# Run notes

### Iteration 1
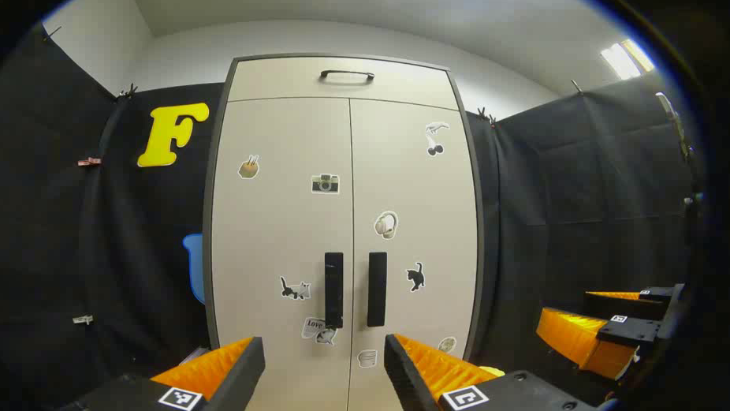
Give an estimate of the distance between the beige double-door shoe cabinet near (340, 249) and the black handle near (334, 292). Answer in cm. Around 8.7 centimeters
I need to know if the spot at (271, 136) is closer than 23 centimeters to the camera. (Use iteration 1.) No

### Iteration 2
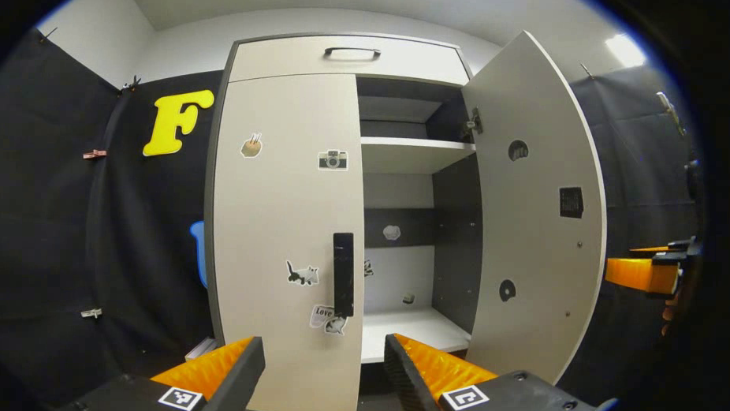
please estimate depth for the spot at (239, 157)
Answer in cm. Around 38.8 centimeters
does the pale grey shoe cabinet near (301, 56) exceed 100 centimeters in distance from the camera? No
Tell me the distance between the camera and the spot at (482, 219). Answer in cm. Around 49.3 centimeters

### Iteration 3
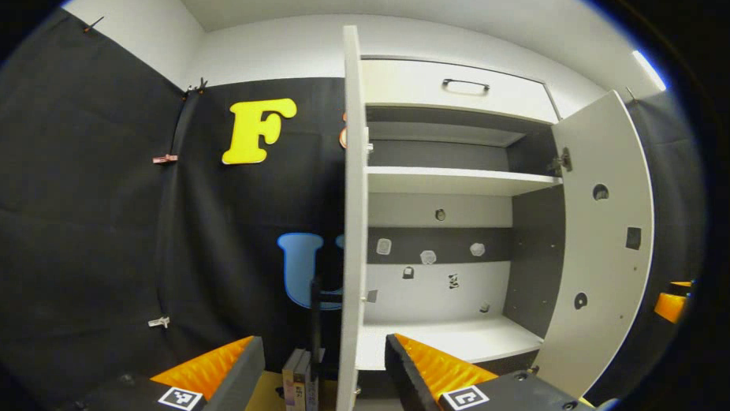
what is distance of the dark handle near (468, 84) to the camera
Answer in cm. Around 36.6 centimeters
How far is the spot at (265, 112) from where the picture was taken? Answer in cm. Around 75.7 centimeters
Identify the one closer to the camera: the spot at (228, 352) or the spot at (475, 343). The spot at (228, 352)
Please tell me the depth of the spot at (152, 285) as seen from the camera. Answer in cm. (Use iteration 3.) Around 63.5 centimeters
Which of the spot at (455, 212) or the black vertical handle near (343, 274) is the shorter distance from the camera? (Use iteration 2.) The black vertical handle near (343, 274)
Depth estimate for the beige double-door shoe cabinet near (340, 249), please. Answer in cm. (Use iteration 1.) Around 42.9 centimeters
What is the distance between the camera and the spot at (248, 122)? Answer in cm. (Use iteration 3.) Around 75.6 centimeters
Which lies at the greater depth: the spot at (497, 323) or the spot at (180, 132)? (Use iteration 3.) The spot at (180, 132)
